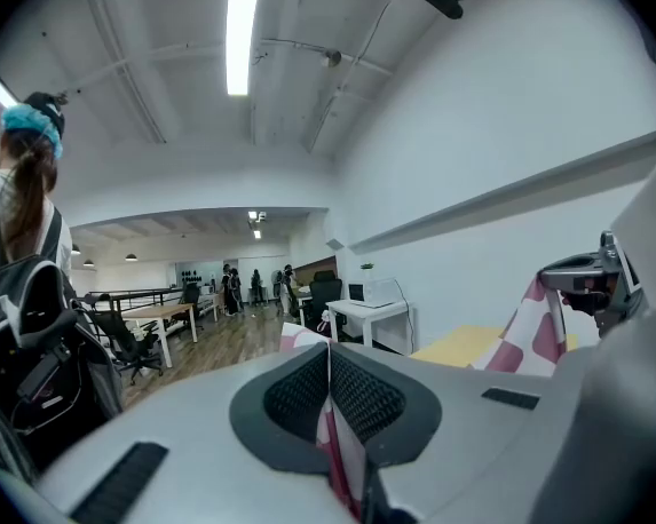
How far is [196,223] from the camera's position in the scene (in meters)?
4.225

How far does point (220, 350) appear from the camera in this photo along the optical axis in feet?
7.551

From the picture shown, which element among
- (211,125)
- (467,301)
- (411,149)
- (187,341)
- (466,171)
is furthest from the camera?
(187,341)

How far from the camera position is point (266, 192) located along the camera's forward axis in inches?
89.31

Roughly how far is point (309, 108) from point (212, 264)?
4.888 m

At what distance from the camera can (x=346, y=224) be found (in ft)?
8.234

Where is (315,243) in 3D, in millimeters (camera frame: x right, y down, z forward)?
(-292, -440, 3963)

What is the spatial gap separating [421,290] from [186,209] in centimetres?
296.9

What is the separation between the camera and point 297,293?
3.223 m

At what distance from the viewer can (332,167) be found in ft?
8.831

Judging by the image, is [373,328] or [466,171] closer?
[466,171]

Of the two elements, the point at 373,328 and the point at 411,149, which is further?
the point at 373,328

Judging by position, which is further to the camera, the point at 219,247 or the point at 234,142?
the point at 219,247

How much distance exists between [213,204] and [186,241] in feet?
11.843

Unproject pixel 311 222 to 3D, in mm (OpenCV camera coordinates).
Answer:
(-388, -963, 4102)

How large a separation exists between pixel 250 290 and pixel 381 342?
14.358 ft

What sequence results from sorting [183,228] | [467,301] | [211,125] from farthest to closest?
[183,228] > [211,125] > [467,301]

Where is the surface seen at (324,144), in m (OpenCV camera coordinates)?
(-0.046, -1.897, 2.457)

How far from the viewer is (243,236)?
198.85 inches

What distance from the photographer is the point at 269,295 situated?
533.5 cm

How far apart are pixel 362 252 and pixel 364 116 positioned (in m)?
1.857

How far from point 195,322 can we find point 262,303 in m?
2.080

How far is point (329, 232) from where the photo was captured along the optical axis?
2669 millimetres
